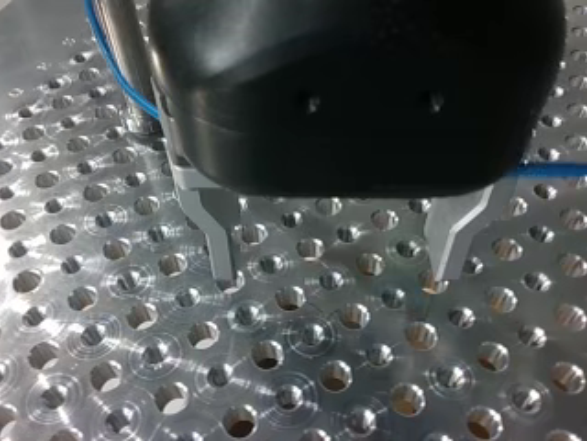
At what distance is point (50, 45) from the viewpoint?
10.27 inches

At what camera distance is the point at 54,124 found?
0.225 metres

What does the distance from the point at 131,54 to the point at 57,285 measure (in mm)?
80

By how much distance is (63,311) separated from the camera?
0.169 m

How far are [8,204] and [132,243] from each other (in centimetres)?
5.0

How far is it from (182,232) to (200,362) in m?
0.049

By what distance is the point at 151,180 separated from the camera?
204 millimetres

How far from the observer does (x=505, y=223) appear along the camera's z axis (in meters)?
0.187

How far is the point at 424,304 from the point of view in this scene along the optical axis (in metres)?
0.168

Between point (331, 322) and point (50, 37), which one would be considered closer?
point (331, 322)

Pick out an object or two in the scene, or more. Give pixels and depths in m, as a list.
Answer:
- upright post (127, 56): 0.190 m

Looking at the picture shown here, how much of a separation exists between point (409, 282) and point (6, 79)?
7.57 inches

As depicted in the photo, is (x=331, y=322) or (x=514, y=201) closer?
(x=331, y=322)

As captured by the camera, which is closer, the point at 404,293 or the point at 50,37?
the point at 404,293

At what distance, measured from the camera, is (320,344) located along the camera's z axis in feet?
0.525

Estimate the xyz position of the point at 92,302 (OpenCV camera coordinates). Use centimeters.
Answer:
(-6.2, 2.5, 17.2)

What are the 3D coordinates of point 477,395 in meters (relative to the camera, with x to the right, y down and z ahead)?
(0.050, 0.047, 0.149)

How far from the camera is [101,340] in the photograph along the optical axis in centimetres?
16.2
